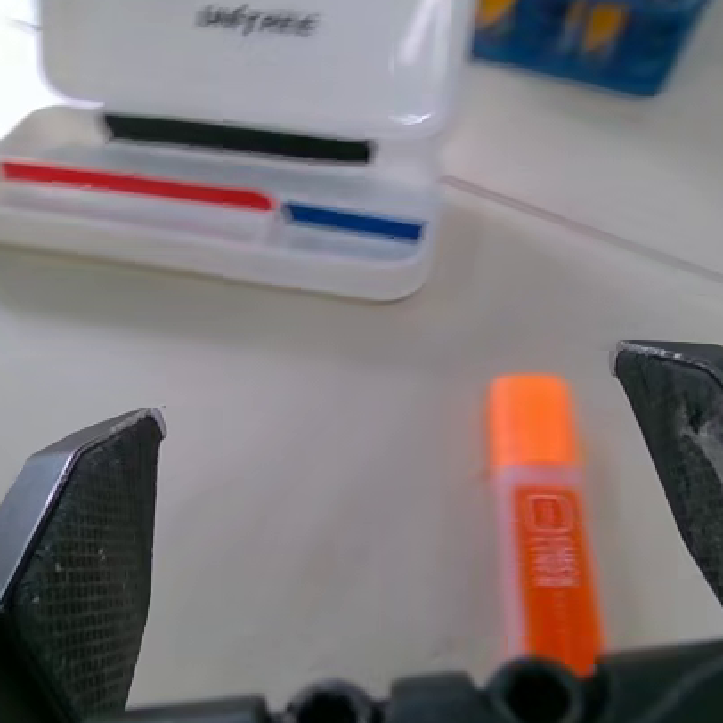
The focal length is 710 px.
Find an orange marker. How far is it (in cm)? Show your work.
Position in the image: (547, 567)
Edges: (501, 529), (582, 522)
Span in pixels = √((582 - 501)² + (529 - 522)²) = 81 px
Actual span ≈ 2.2 cm
Depth = focal length · actual span / span in pixels = 710 · 2.2 / 81 = 19.3 cm
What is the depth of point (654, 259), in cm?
28.7
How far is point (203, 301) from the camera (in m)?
0.247
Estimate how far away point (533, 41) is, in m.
0.379
